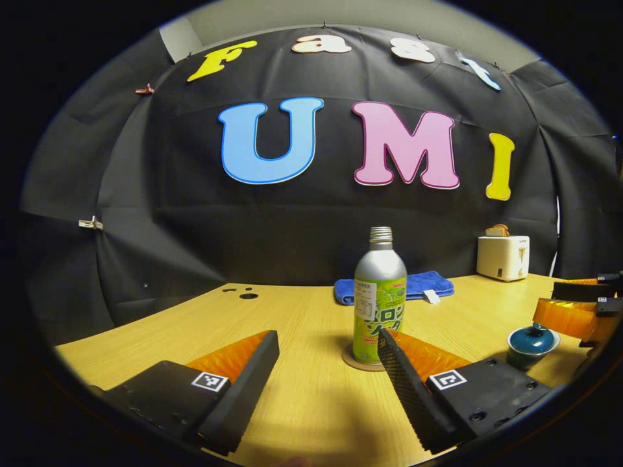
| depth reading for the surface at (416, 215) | 52.5 cm |
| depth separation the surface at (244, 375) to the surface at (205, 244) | 48.5 cm |
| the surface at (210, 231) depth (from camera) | 55.9 cm |
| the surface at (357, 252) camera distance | 54.2 cm |
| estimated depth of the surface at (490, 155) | 46.4 cm |
